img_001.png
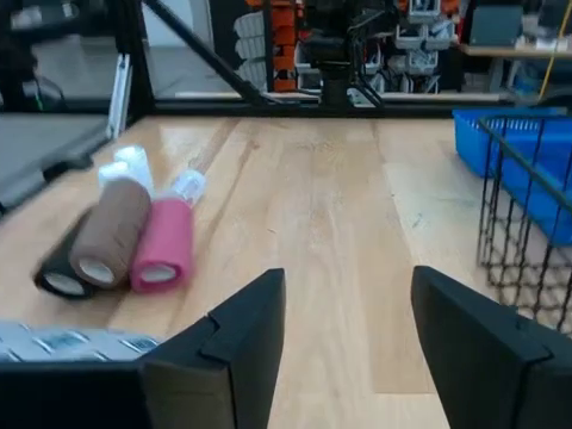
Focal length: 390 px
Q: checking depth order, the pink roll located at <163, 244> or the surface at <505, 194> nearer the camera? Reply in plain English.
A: Comparing the pink roll located at <163, 244> with the surface at <505, 194>, the nearer to the camera is the pink roll located at <163, 244>.
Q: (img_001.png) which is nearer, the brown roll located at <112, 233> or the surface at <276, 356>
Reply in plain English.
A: From the camera's viewpoint, the closer of the brown roll located at <112, 233> and the surface at <276, 356> is the surface at <276, 356>.
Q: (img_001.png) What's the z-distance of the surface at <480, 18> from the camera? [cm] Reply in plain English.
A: The distance from the camera to the surface at <480, 18> is 192.0 centimeters.
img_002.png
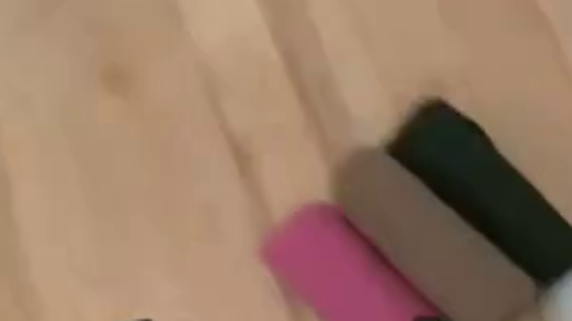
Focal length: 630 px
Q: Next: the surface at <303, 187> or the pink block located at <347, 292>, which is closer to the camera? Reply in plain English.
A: Comparing how far the surface at <303, 187> and the pink block located at <347, 292> are from the camera, the nearer is the pink block located at <347, 292>.
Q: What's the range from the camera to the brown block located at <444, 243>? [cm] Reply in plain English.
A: The brown block located at <444, 243> lies at roughly 29.0 centimeters from the camera.
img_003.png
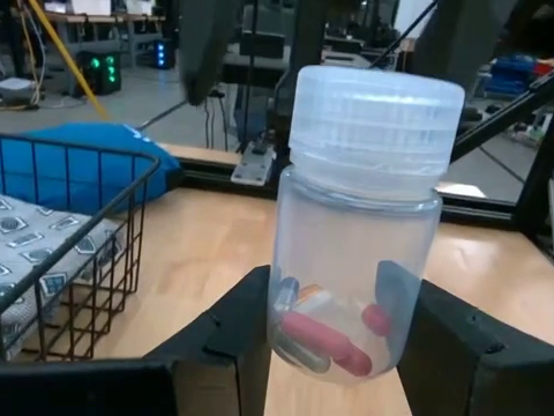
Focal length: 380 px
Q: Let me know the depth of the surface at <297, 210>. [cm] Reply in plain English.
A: The camera is separated from the surface at <297, 210> by 7.3 centimeters.
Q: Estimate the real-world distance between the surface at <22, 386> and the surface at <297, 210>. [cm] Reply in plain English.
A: The segment joining the surface at <22, 386> and the surface at <297, 210> has a length of 4.9 centimeters.
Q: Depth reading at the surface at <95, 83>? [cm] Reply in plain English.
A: From the lens, the surface at <95, 83> is about 408.2 centimeters away.
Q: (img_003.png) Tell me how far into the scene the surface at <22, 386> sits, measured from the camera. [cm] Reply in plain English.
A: In camera coordinates, the surface at <22, 386> has a depth of 3.6 centimeters.
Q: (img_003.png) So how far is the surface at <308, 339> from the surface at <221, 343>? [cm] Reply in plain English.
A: The Euclidean distance from the surface at <308, 339> to the surface at <221, 343> measures 2.2 centimeters.
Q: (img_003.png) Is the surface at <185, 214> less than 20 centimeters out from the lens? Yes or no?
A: no
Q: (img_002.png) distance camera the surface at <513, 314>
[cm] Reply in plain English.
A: The depth of the surface at <513, 314> is 26.9 centimeters.
